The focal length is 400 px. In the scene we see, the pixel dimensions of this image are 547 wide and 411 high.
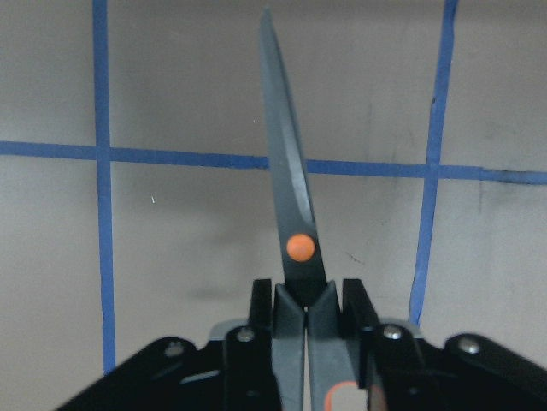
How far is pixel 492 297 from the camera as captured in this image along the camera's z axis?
1.023 ft

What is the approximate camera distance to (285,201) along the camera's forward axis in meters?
0.14

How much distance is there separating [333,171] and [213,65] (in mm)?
118

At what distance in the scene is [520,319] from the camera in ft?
1.03

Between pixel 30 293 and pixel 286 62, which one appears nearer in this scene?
pixel 286 62

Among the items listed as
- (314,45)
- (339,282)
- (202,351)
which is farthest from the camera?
(339,282)

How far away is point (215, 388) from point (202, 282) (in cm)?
21.2

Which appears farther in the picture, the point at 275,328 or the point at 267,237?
the point at 267,237

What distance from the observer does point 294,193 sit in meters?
0.14

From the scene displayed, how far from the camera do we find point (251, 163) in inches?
11.69

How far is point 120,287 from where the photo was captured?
309mm

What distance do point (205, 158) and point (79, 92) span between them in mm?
104

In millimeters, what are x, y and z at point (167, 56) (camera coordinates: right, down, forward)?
(-80, -107, 287)

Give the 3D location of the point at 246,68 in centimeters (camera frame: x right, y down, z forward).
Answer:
(-2.2, -9.9, 28.8)

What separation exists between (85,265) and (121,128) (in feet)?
0.36

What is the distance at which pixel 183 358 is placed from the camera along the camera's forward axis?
0.10 metres

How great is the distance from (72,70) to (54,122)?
0.131 ft

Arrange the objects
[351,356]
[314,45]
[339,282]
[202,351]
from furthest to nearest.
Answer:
[339,282], [314,45], [351,356], [202,351]

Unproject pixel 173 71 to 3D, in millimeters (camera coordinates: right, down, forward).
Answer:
(-75, -97, 288)

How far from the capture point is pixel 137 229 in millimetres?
303

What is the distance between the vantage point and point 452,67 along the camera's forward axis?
0.29 meters

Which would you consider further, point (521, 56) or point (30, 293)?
point (30, 293)

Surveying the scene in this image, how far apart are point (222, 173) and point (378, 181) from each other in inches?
4.63
